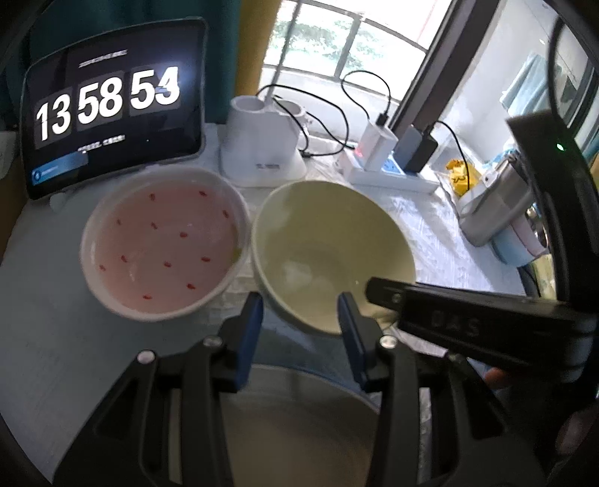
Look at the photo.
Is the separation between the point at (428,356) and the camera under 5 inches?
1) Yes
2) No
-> 1
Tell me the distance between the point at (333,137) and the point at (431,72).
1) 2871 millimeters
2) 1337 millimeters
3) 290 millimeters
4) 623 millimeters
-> 3
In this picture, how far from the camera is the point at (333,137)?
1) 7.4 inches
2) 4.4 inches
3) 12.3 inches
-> 3
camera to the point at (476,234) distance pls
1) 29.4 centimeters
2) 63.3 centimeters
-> 1
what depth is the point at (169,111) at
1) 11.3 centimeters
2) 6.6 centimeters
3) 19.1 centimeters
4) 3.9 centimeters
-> 3
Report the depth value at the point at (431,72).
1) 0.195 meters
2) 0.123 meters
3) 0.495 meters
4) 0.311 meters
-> 4
